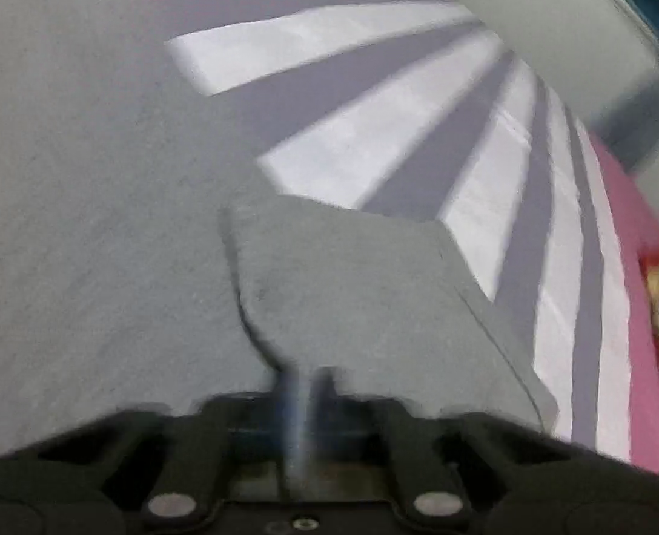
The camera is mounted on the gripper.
what depth is the spot at (152, 252) at
(A) 269 mm
(B) 153 mm
(C) 87 mm
Answer: (B) 153 mm
what depth is the spot at (605, 131) at
(A) 852 mm
(B) 1513 mm
Answer: (B) 1513 mm
what depth is the spot at (579, 97) at
(A) 4309 mm
(B) 2596 mm
(C) 1564 mm
Answer: (C) 1564 mm
what depth is the spot at (166, 370) at
(A) 73 mm
(B) 135 mm
Answer: (B) 135 mm
what depth is the spot at (102, 521) at
(A) 22 mm
(B) 48 mm
(C) 102 mm
(D) 11 mm
Answer: (B) 48 mm
what depth is the spot at (407, 487) at
(A) 62 mm
(B) 103 mm
Answer: (A) 62 mm
Give me the depth of the spot at (65, 113).
(A) 19 mm
(B) 39 mm
(C) 159 mm
(D) 79 mm
Answer: (C) 159 mm
What distance is there between the spot at (407, 487) and the spot at (605, 131)?
(A) 938 mm
(B) 1915 mm
Answer: (B) 1915 mm
